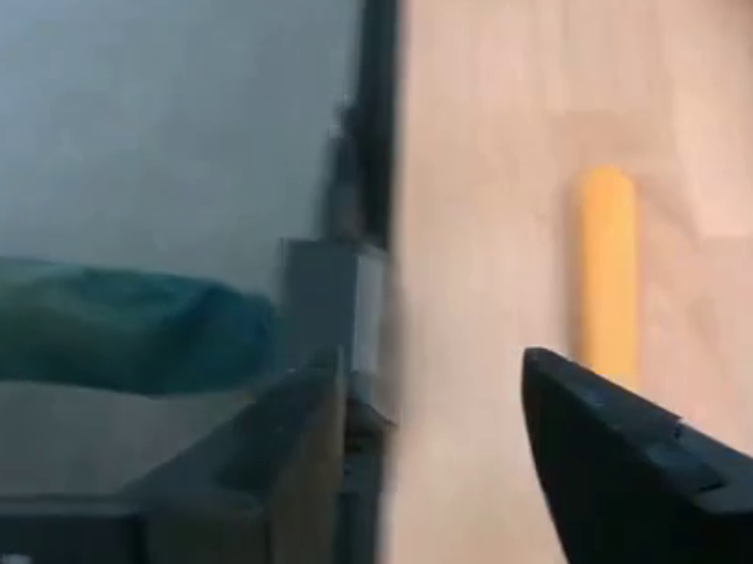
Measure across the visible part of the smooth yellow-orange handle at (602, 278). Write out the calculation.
True size ≈ 1.9 cm
Edge pixels: (580, 278), (637, 278)
Size in pixels = 637 − 580 = 57 px
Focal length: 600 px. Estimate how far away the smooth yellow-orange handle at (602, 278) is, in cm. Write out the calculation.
Distance from the camera = focal length × true size / size in pixels = 600 × 1.9 / 57 = 20.0 cm
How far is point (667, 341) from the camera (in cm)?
18.8
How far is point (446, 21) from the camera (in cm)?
25.0
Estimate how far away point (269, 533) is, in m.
0.060
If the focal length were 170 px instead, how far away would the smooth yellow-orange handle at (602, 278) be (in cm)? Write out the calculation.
Distance from the camera = focal length × true size / size in pixels = 170 × 1.9 / 57 = 5.7 cm
